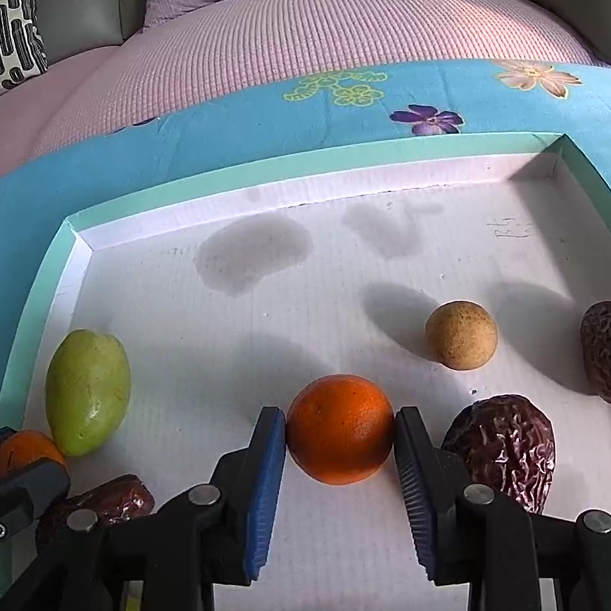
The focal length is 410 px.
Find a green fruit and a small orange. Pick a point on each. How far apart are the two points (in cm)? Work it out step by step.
Green fruit: at (89, 378), depth ~ 13.4 cm
Small orange: at (338, 422), depth ~ 11.6 cm
Gap in the image plane ~ 9.6 cm
Depth gap = 13.4 - 11.6 = 1.8 cm
Total distance = sqrt(gap in the image plane**2 + depth gap**2) = sqrt(9.6**2 + 1.8**2) = 9.8 cm
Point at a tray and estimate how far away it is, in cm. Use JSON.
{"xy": [239, 285], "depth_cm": 18.8}
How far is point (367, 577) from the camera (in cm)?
11.8
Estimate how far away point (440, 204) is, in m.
0.20
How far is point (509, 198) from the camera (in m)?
0.20
